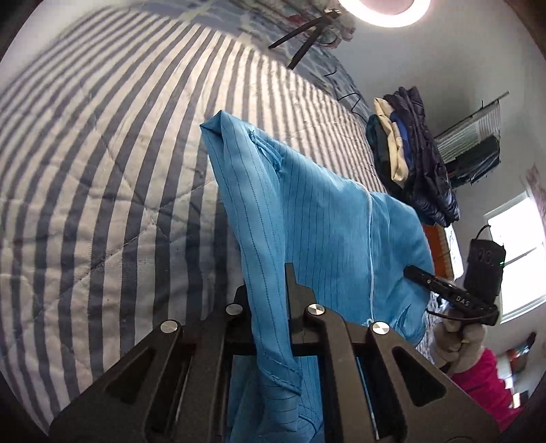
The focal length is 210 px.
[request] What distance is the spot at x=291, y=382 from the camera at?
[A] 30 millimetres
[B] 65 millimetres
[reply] B
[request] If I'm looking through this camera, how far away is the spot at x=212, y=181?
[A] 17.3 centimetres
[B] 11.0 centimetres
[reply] A
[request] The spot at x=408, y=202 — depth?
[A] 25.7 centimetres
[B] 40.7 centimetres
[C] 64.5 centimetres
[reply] B
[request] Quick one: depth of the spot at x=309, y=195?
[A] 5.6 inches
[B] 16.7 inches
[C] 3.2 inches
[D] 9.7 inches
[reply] A
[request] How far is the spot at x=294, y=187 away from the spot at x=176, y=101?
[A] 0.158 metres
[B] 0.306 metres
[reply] A
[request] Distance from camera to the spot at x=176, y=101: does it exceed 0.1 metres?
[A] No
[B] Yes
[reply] B
